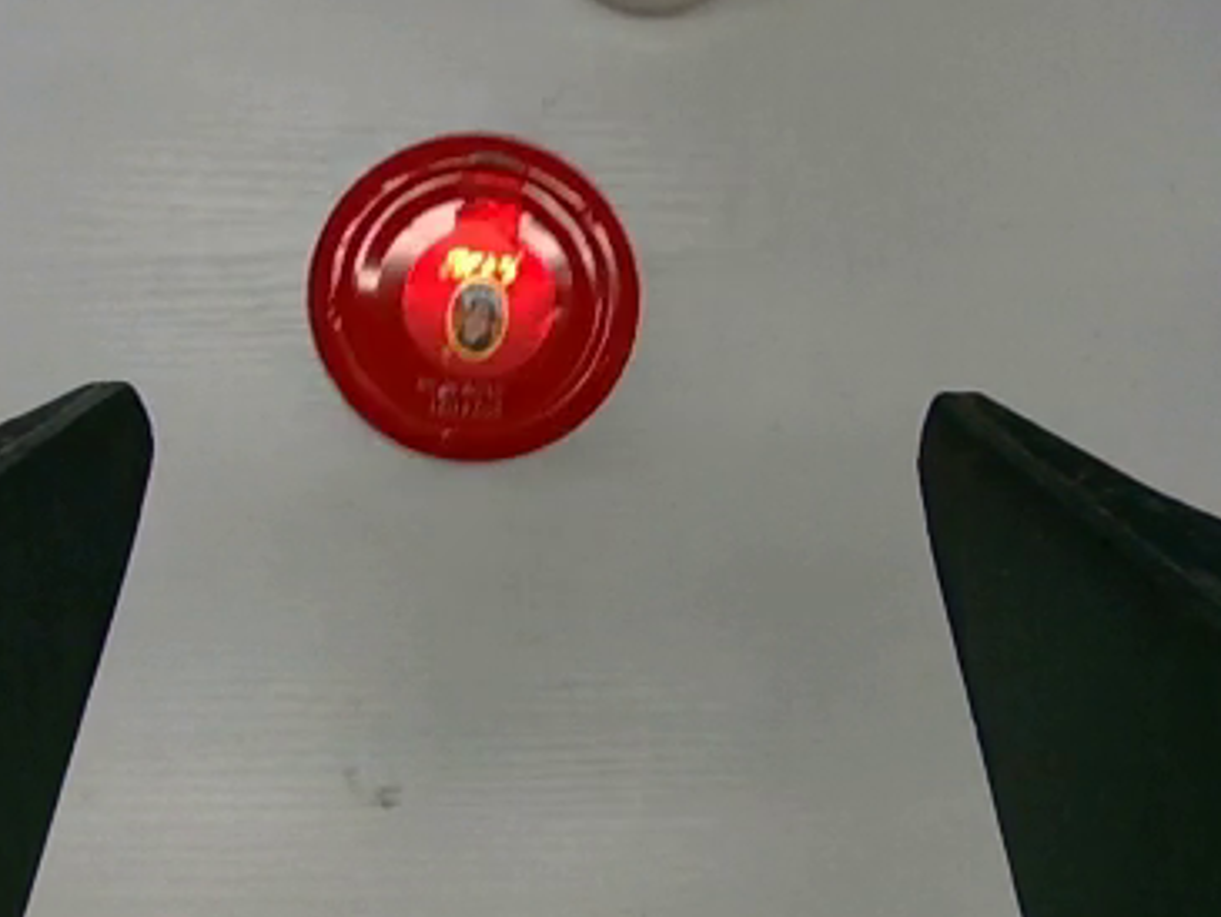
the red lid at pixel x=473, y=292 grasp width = 6.5 centimetres
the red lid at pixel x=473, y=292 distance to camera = 25.9 centimetres
